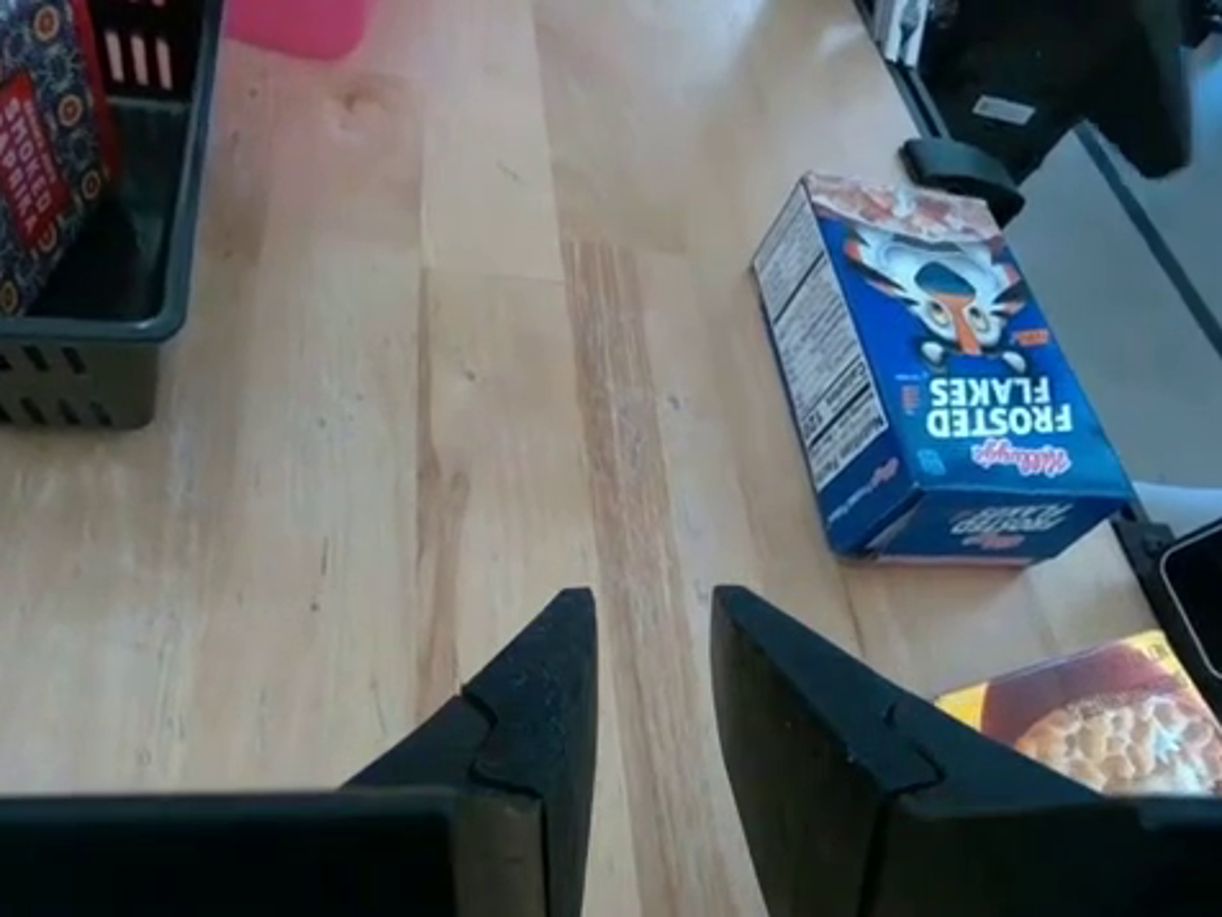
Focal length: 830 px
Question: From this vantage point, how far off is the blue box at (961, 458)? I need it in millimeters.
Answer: 216

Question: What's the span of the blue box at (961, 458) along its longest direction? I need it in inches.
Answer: 4.9

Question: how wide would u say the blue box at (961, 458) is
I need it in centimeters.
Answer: 8.0

